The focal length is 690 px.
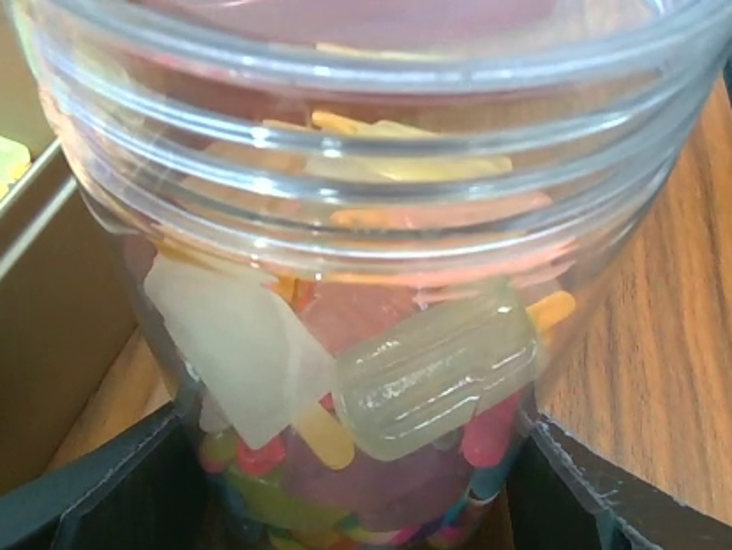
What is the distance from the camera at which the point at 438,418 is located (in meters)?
0.08

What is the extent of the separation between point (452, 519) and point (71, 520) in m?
0.06

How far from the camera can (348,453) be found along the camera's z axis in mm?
84

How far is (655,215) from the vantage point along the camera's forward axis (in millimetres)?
206

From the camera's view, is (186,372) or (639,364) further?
(639,364)

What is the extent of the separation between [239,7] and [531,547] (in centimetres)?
9.7

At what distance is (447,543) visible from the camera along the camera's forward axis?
0.12 metres

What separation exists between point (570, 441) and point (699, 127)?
0.536ft

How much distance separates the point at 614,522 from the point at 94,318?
112mm

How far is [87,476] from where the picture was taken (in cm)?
9.8

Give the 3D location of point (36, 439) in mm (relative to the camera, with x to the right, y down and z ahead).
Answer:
(-67, 33, 140)

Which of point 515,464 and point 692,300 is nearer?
point 515,464

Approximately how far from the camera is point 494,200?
53 mm

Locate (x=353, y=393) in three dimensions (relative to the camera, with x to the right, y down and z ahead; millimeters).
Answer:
(-1, 13, 73)

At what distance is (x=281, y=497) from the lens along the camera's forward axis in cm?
9.9

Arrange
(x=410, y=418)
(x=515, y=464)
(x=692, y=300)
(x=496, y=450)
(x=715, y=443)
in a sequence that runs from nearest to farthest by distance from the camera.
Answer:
1. (x=410, y=418)
2. (x=496, y=450)
3. (x=515, y=464)
4. (x=715, y=443)
5. (x=692, y=300)

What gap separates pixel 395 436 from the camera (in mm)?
80

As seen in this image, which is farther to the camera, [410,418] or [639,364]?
[639,364]

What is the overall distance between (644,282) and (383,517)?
0.403ft

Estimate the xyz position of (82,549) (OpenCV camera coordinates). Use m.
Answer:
(-0.035, 0.033, 0.083)

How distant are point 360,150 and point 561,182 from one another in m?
0.02

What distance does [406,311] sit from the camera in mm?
62

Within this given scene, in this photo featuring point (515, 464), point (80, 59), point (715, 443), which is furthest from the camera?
point (715, 443)
